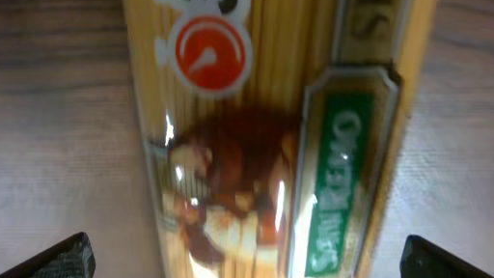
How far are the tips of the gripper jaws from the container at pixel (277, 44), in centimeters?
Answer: Around 6.0 centimeters, I'd say.
